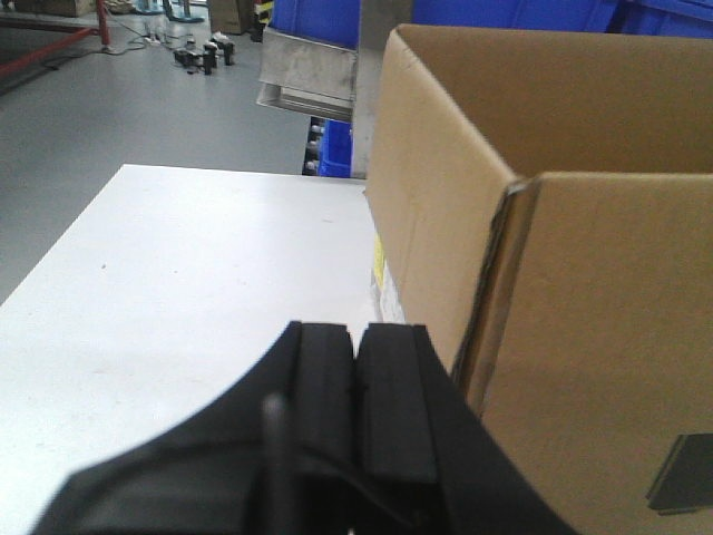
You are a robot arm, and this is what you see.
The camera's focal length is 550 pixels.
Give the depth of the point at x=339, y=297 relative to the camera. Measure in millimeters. It's about 560 mm away.
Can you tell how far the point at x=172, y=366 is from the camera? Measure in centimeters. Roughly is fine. 46 cm from the camera.
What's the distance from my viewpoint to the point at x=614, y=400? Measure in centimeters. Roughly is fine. Approximately 25 cm.
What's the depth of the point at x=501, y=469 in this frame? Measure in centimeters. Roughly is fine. Roughly 7 cm from the viewpoint.
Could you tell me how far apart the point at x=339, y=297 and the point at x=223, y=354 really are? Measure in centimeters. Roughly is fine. My estimate is 14 cm.
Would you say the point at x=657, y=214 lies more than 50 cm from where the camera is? no
